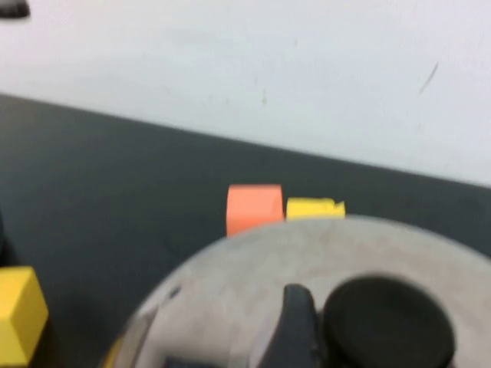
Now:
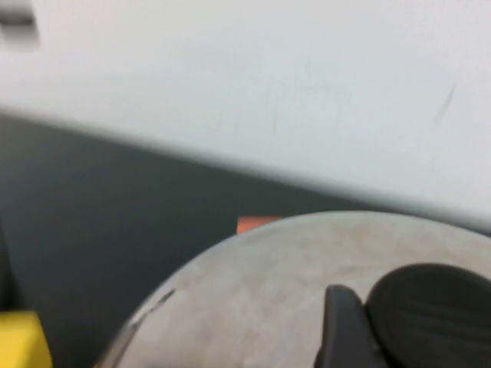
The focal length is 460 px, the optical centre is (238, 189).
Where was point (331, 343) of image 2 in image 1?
on the gripper
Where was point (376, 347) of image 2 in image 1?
on the gripper
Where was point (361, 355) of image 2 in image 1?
on the gripper
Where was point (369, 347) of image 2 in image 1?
on the gripper
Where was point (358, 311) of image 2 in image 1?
on the gripper
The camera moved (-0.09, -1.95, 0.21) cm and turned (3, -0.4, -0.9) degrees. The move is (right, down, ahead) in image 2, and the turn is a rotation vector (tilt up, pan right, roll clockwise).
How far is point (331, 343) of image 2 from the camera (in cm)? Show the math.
In image 1: it moves with the camera, so can't triangulate
Depth ≈ 8.5 cm
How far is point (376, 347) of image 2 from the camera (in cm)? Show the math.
In image 1: it moves with the camera, so can't triangulate
Depth ≈ 8.4 cm
